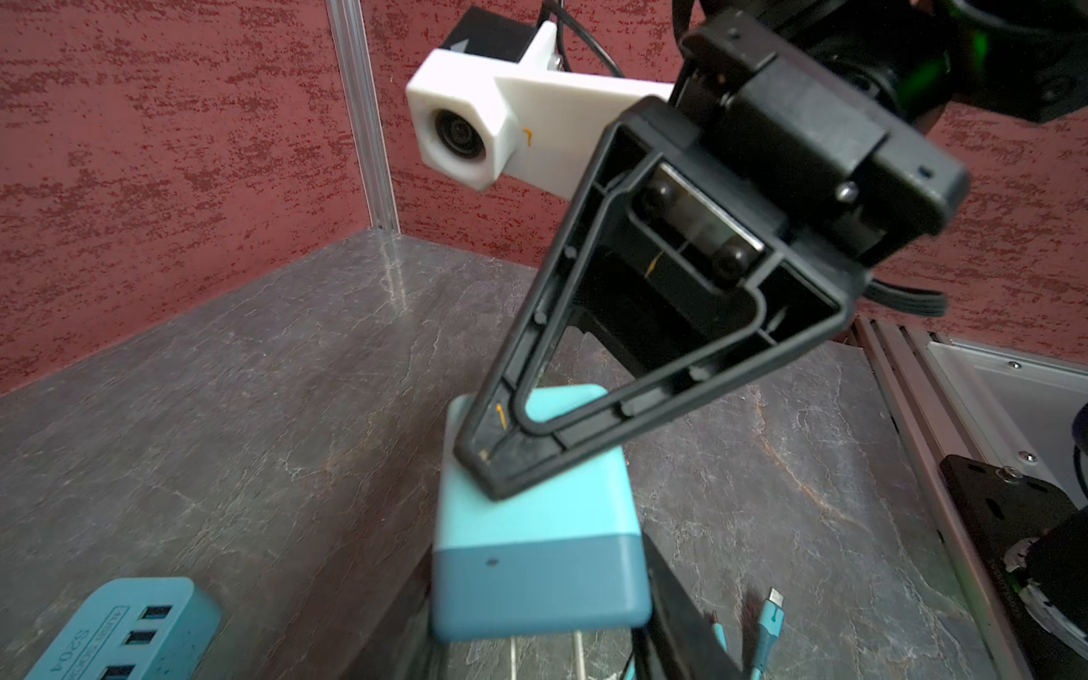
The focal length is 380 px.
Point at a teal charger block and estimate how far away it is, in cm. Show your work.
Pixel: (538, 558)
Endpoints: (437, 520), (634, 504)
Size in the image = √((634 - 437)² + (520 - 504)²) = 198 px
Real size ≈ 3.9 cm
Distance from the camera = focal length × real size / size in the image = 380 × 3.9 / 198 = 7.5 cm
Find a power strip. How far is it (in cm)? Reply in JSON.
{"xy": [141, 629], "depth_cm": 18.0}
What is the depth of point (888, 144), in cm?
7.8
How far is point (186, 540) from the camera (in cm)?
23.8
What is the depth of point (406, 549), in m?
0.24
